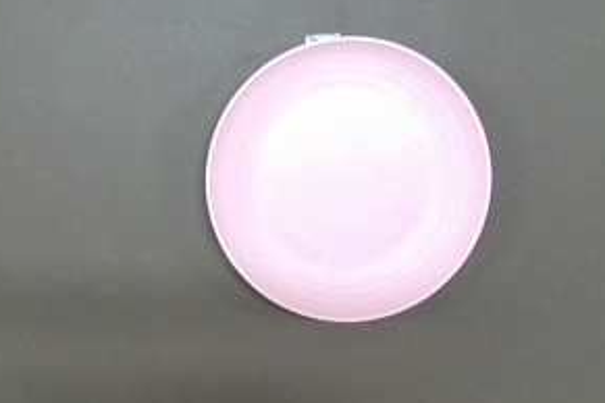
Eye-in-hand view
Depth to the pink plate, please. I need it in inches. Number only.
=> 22.6
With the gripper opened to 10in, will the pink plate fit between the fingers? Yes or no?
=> yes
